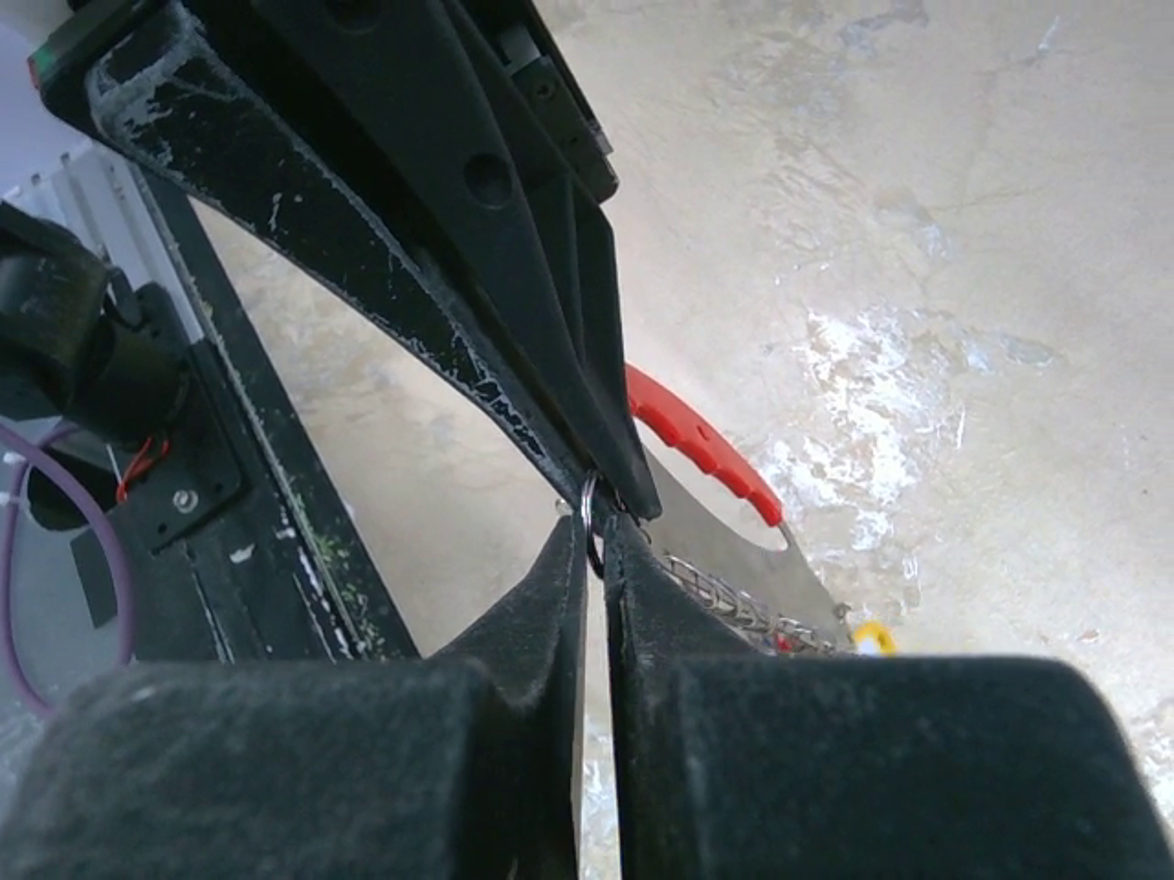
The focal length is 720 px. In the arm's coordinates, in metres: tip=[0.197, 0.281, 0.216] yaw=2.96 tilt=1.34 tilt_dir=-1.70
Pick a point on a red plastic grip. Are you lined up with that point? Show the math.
Red plastic grip: at (653, 404)
Going straight down, the gripper lands at: (705, 666)
Offset right in the picture ≈ 0.003 m
Offset up in the picture ≈ 0.060 m
Picture right, in the arm's axes = (cos(yaw), sin(yaw)) = (cos(2.96), sin(2.96)) = (-0.984, 0.181)
Picture up, in the arm's axes = (-sin(yaw), cos(yaw)) = (-0.181, -0.984)
Move = offset right × picture right + offset up × picture up = 0.003 × (-0.984, 0.181) + 0.060 × (-0.181, -0.984) = (-0.014, -0.058) m
New position = tip + move = (0.197, 0.281) + (-0.014, -0.058) = (0.183, 0.223) m
Length of the move = √((-0.014)² + (-0.058)²) = 0.060 m
Lined up (within 0.02 m)? 0.060 ≥ 0.02, so no
